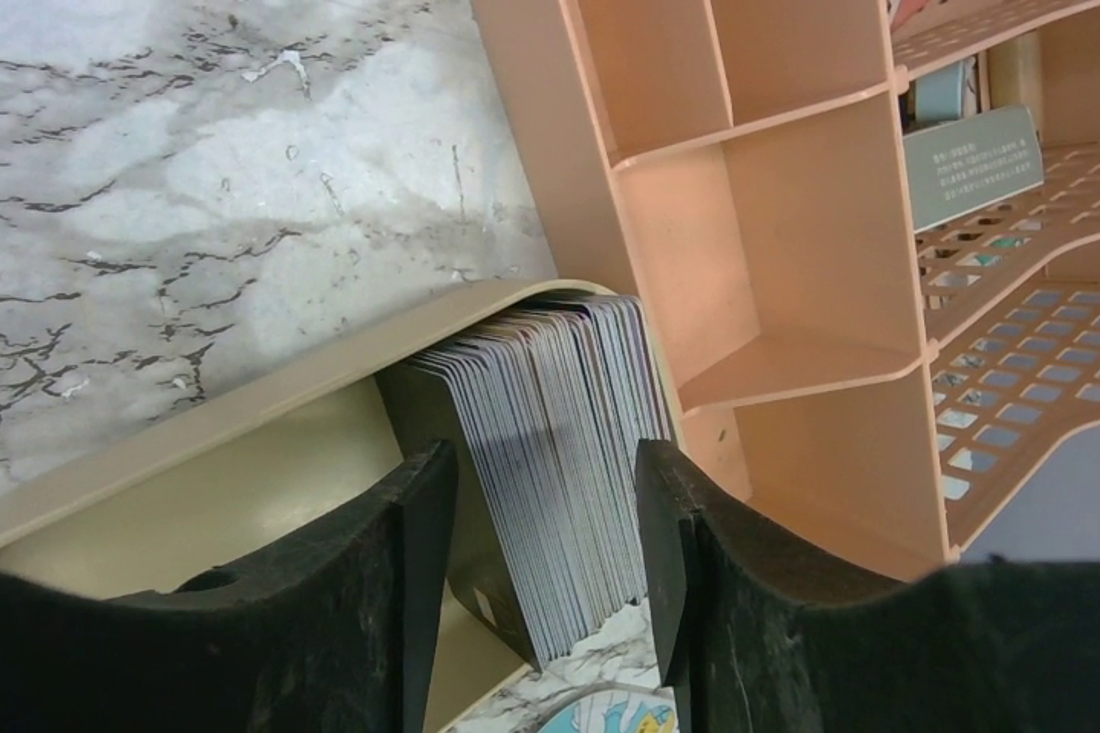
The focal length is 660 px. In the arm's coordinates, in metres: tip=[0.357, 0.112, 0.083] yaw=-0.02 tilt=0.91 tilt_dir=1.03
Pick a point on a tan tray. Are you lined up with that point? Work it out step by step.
Tan tray: at (197, 489)
Where the gripper would land if lowered vertically: (523, 442)
Gap right in the image ≈ -0.066 m
Gap up in the image ≈ -0.013 m
Image right, in the arm's axes = (cos(yaw), sin(yaw)) = (cos(-0.02), sin(-0.02)) = (1.000, -0.020)
Image up, in the arm's axes = (-sin(yaw), cos(yaw)) = (0.020, 1.000)
Move = gap right · image right + gap up · image up = -0.066 · (1.000, -0.020) + (-0.013) · (0.020, 1.000) = (-0.066, -0.012) m
Target = tip + move = (0.357, 0.112) + (-0.066, -0.012) = (0.291, 0.100) m
Length of the move = √((-0.066)² + (-0.012)²) = 0.067 m
Lined up (within 0.02 m)? 0.067 ≥ 0.02, so no
